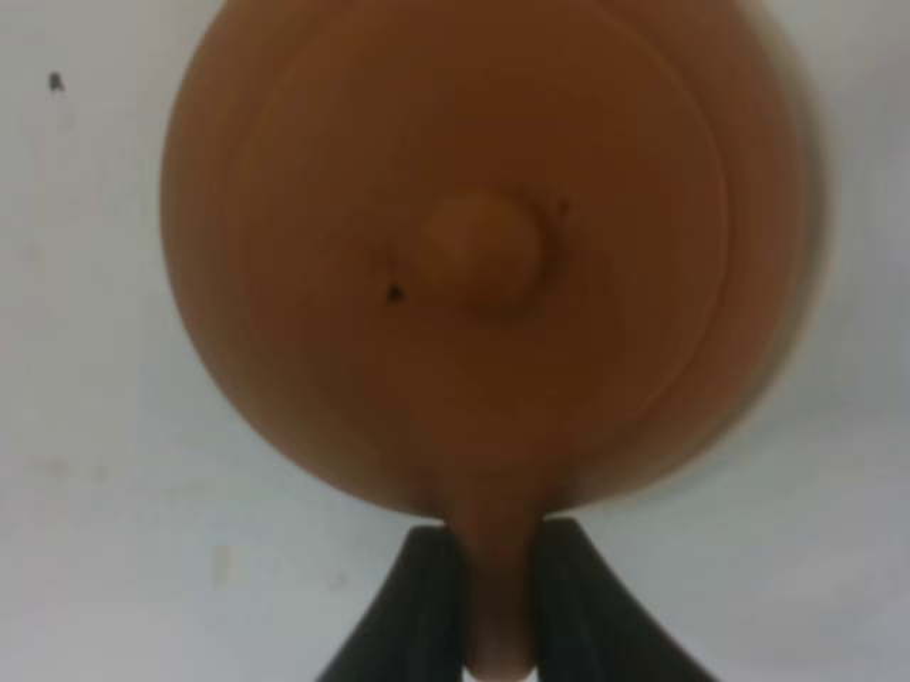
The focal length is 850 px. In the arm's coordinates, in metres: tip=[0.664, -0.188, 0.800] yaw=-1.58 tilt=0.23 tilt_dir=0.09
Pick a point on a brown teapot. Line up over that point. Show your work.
Brown teapot: at (484, 256)
Going straight down, the gripper lands at: (485, 566)
Offset right in the image: about 0.001 m
Offset up in the image: about 0.042 m
Image right, in the arm's axes = (cos(yaw), sin(yaw)) = (cos(-1.58), sin(-1.58)) = (-0.009, -1.000)
Image up, in the arm's axes = (-sin(yaw), cos(yaw)) = (1.000, -0.009)
Move = offset right * image right + offset up * image up = 0.001 * (-0.009, -1.000) + 0.042 * (1.000, -0.009) = (0.042, -0.001) m
New position = tip + move = (0.664, -0.188) + (0.042, -0.001) = (0.706, -0.189) m
Distance to move = sqrt(0.042^2 + (-0.001)^2) = 0.042 m
Already lined up (within 0.02 m)? 0.042 >= 0.02, so no
